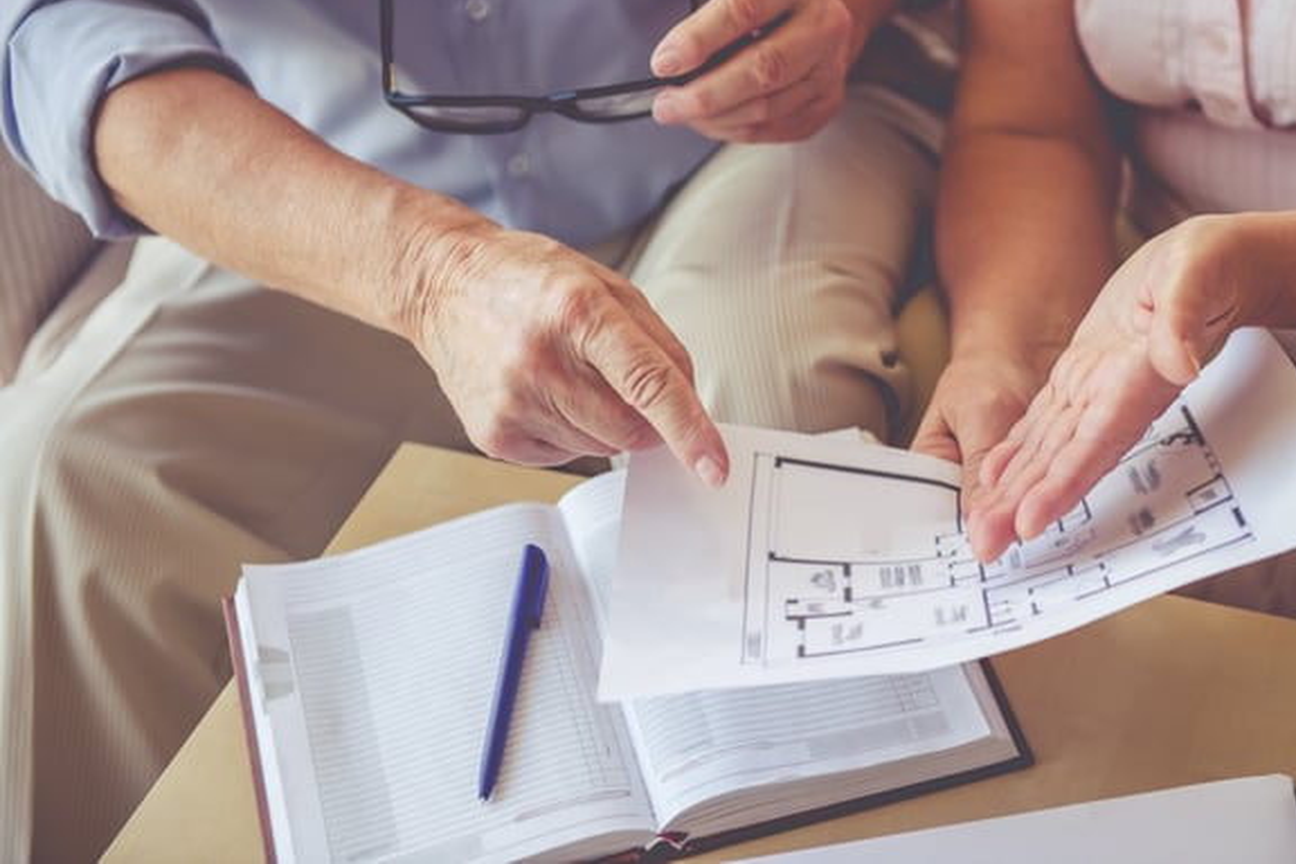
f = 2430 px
**What is the distance between the camera and the blue pen seen at (514, 660)?
1) 57 cm 2) 39 cm 3) 84 cm 4) 123 cm**
3

**In this picture, how far from the camera is the eyeglasses seen at (527, 104)?
1) 168 cm 2) 103 cm**
2

**Which is nearer in depth, the surface at (817, 628) or the surface at (984, 68)?
1) the surface at (984, 68) 2) the surface at (817, 628)**
2

**Range to the surface at (532, 433)?
1) 88 cm 2) 53 cm**
1

**distance camera the surface at (939, 482)
1) 33 cm 2) 20 cm 3) 54 cm 4) 89 cm**
4

